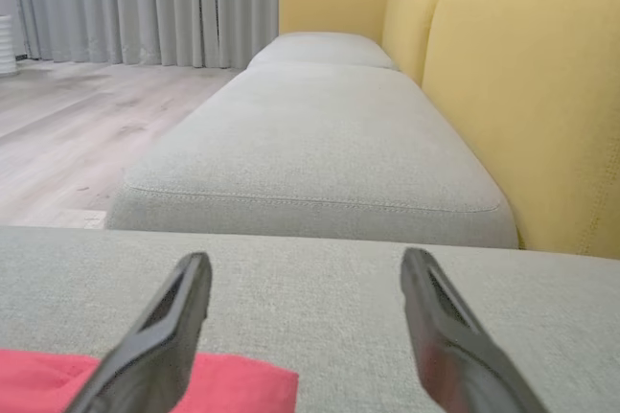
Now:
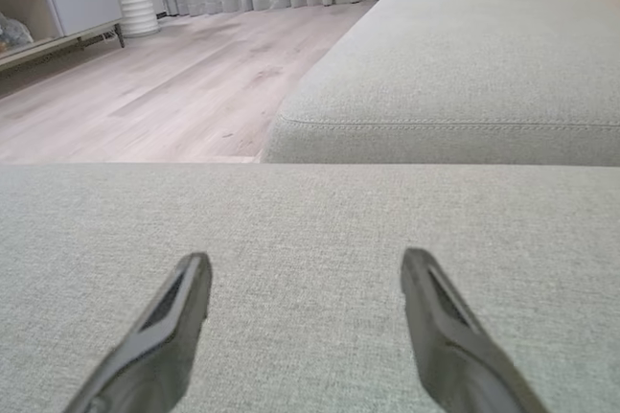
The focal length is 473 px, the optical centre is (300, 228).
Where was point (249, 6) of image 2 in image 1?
[118, 59]
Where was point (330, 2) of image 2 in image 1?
[199, 65]
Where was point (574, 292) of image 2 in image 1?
[294, 335]
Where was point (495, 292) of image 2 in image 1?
[242, 336]
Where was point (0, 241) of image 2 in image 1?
out of view
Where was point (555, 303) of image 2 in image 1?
[279, 342]
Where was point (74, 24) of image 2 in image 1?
out of view
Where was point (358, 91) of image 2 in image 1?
[195, 166]
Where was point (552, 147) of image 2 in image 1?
[344, 221]
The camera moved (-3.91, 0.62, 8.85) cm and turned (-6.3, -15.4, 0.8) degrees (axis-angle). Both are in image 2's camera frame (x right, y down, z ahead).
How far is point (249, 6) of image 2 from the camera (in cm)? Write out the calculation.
In image 1: (118, 59)
Lens distortion: small
Without the rotation = (118, 59) rotated by (6.3, 15.4, -0.8) degrees = (246, 13)
Disparity in y = 13 - 6 = 7 px, too small to triangulate
Estimated depth: about 355.0 cm
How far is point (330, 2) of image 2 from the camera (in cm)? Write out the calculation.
In image 1: (199, 65)
Lens distortion: small
Without the rotation = (199, 65) rotated by (6.3, 15.4, -0.8) degrees = (323, 9)
Disparity in x = 323 - 330 = -7 px, too small to triangulate
Estimated depth: about 338.5 cm
